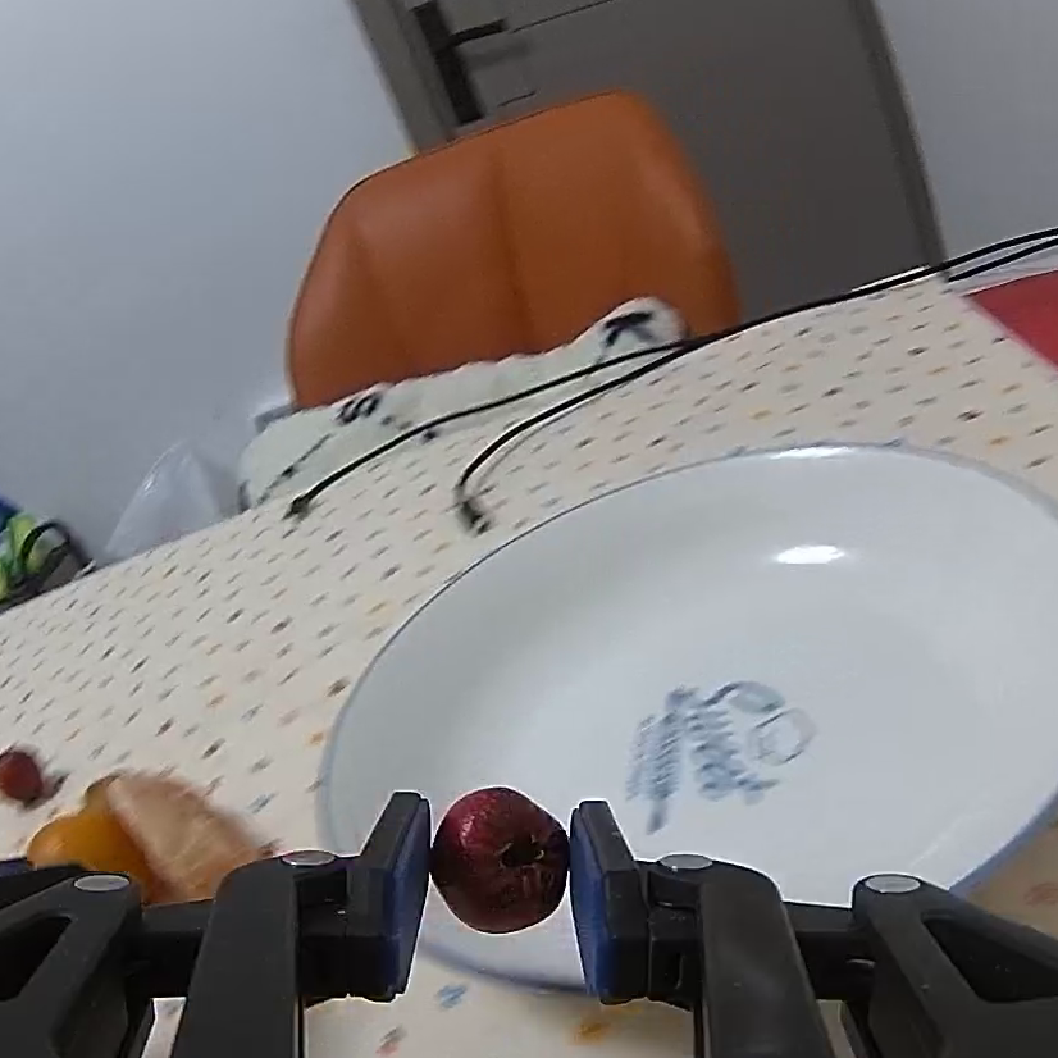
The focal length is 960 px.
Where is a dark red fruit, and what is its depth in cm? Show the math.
Location: (501, 860)
Endpoints: (499, 787), (499, 934)
Size in the image = 934 - 787 = 147 px
Actual size ≈ 2.1 cm
Distance from the camera = focal length · actual size / size in the image = 960 · 2.1 / 147 = 13.7 cm
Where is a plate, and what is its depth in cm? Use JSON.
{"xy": [927, 539], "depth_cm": 26.3}
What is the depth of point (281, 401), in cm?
184.6
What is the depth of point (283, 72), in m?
1.537
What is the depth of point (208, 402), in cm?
184.7
